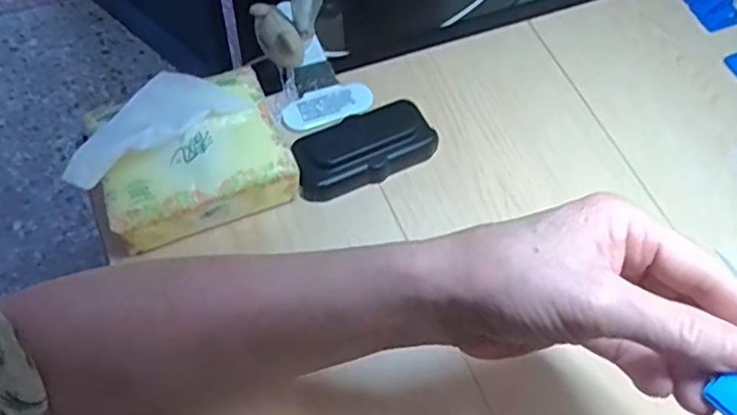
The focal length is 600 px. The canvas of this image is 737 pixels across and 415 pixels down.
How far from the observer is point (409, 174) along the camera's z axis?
46.4 cm

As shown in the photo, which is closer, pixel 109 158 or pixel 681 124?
pixel 109 158

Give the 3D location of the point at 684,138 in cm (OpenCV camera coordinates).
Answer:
(26.1, -5.7, 49.9)

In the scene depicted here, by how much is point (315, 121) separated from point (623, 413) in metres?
0.30

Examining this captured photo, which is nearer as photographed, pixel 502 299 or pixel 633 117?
pixel 502 299

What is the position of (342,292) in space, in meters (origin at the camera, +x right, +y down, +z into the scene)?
(-0.012, 0.038, 0.268)

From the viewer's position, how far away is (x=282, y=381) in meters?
0.35

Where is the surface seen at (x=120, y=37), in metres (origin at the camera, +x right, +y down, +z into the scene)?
(-0.623, -0.429, 1.517)

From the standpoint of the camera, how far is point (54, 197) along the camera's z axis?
122.8cm

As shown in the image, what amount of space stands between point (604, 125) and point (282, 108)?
0.26m

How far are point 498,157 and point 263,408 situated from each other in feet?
0.86

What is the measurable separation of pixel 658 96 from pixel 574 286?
0.35 m

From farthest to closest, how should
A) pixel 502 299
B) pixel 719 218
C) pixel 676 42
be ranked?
pixel 676 42 → pixel 719 218 → pixel 502 299

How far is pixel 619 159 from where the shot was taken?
486 mm

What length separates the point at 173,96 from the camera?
1.296 ft

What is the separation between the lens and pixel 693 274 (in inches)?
10.10

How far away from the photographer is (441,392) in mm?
381

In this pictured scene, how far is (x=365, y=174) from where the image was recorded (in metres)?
0.44

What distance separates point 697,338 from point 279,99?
0.34 m

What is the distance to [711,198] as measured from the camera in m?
0.47

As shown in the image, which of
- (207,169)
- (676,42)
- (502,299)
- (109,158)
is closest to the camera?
(502,299)

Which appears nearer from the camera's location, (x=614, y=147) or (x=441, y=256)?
(x=441, y=256)

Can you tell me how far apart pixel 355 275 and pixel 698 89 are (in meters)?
0.41
